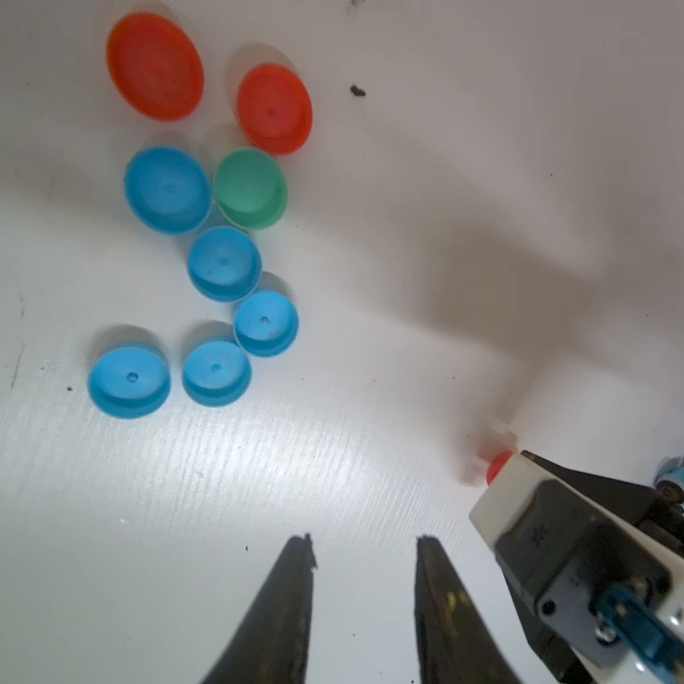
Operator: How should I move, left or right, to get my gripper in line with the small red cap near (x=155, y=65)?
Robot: Pretty sure it's left.
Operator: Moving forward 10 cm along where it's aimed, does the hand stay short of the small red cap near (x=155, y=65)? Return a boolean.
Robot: false
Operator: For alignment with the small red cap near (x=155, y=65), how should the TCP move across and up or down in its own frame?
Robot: It's 6.5 cm left and 10.6 cm up in the gripper's frame.
